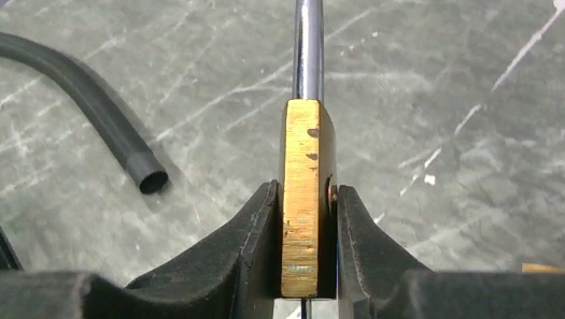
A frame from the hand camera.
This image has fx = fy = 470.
> Would you say the surface at x=393, y=246 sits under 40 mm away from the camera? Reply YES or NO.
NO
> What's the z-distance of the surface at x=482, y=40 from the camera (millimetres)?
320
> Roughly how far is the surface at x=414, y=104 from the surface at x=502, y=127 in the actual scene (millimetres)?
60
